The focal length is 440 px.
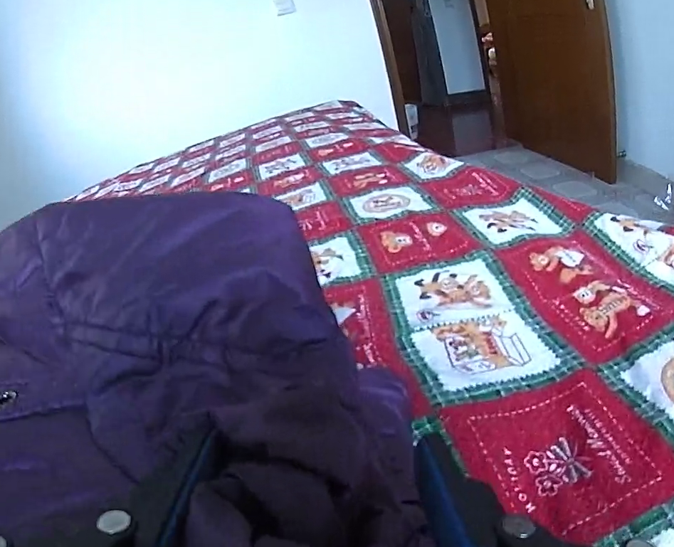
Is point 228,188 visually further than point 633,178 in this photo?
No

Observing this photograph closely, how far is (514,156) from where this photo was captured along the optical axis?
2.413 m

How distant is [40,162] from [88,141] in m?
0.304

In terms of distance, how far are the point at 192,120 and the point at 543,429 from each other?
225.5cm

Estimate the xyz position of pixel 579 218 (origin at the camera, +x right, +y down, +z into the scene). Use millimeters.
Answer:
(227, -58, 364)

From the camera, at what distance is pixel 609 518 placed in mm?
137

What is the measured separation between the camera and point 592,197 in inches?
68.85

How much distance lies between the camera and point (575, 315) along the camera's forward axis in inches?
10.50

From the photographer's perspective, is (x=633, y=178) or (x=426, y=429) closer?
(x=426, y=429)

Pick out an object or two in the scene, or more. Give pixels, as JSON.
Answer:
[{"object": "puffy purple quilted jacket", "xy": [157, 357]}]

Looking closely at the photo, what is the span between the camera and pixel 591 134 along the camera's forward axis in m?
1.854

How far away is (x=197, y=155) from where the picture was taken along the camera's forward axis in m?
1.117

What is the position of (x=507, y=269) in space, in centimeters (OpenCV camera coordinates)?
(13.7, -0.6, 33.2)

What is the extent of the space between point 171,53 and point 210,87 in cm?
28.1

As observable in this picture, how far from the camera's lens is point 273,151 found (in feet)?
2.748

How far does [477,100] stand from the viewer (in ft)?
12.877

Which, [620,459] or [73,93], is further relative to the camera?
[73,93]

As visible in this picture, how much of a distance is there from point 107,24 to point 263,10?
31.29 inches
